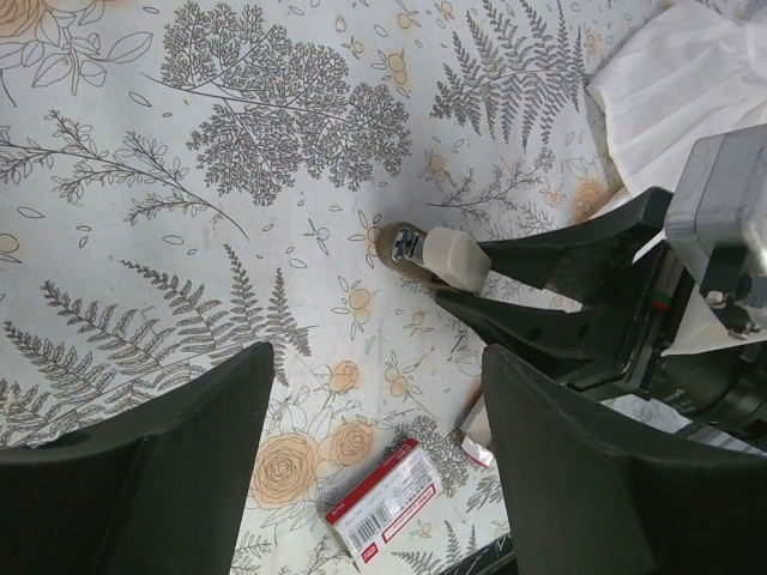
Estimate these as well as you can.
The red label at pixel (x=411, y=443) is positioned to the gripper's right.
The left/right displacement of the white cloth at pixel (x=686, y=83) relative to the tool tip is 234 mm to the right.
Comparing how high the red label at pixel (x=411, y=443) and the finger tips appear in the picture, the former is lower.
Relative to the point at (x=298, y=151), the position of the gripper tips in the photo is lower.
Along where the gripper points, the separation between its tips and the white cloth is 267 mm.
